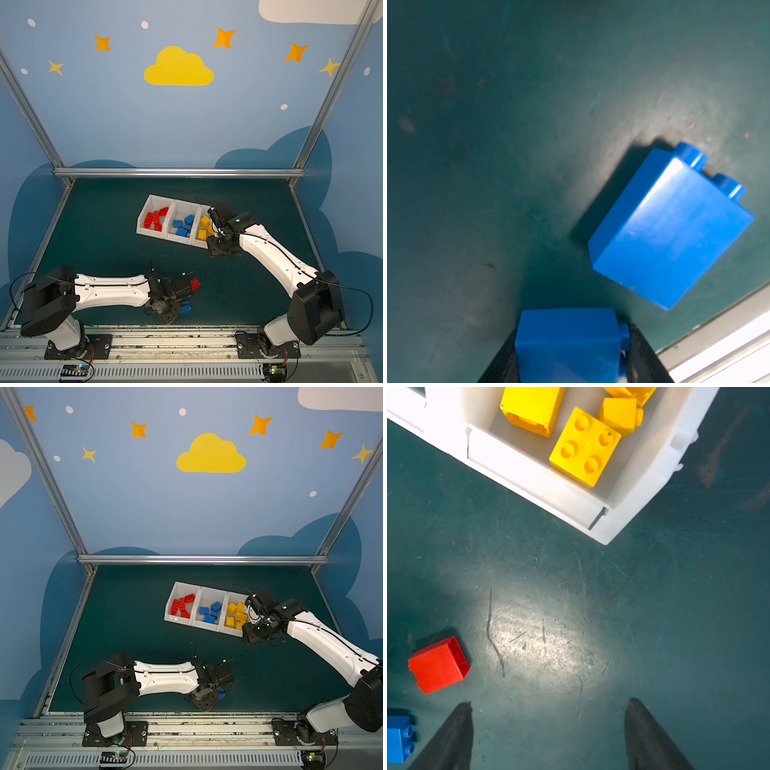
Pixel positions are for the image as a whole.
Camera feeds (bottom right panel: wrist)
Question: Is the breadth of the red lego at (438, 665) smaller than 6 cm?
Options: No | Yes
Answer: Yes

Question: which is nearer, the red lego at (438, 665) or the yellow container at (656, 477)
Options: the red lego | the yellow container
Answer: the yellow container

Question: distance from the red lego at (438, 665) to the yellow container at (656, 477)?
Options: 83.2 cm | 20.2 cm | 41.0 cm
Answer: 20.2 cm

